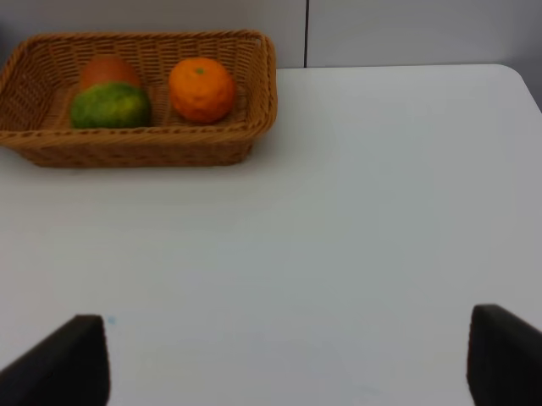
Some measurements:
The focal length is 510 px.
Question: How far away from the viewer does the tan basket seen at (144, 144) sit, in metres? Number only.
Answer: 0.480

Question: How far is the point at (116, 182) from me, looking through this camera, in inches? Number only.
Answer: 21.1

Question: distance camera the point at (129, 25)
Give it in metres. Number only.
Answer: 0.613

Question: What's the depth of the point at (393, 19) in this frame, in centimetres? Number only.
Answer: 61.0

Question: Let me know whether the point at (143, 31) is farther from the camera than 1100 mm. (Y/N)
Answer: N

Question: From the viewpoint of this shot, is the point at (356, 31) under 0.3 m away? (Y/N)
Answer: N

